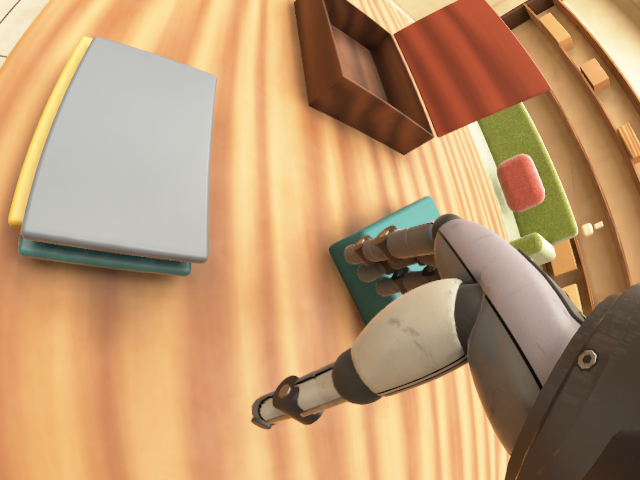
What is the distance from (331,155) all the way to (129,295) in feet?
0.70

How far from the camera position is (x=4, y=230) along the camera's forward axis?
10.5 centimetres

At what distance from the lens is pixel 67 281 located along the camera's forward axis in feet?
0.40

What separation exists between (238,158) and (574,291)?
3.77 meters

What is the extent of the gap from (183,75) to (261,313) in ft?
0.51

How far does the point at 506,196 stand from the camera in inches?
82.73

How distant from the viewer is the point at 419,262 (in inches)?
6.46

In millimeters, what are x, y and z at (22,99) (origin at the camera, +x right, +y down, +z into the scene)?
(-176, -83, 121)

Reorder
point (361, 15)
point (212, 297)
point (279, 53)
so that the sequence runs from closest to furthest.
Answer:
point (212, 297) → point (279, 53) → point (361, 15)

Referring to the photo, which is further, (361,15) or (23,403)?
(361,15)

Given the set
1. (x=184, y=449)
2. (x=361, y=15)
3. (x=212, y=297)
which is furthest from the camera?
(x=361, y=15)

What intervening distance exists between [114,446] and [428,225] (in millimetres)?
174

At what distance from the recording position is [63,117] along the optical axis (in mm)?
113

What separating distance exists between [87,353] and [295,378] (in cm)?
10.1

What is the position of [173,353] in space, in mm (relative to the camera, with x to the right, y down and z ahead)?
(-75, 58, 148)

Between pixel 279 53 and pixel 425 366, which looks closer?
pixel 425 366

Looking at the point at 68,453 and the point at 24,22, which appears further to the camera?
the point at 24,22

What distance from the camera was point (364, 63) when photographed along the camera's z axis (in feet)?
1.41

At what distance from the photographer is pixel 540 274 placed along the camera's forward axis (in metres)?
0.07

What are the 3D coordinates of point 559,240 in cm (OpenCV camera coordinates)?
(190.0, 0.4, 208.5)

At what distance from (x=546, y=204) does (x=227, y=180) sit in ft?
8.97

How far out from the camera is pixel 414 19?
16.961 feet

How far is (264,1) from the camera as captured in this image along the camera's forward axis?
0.32 metres
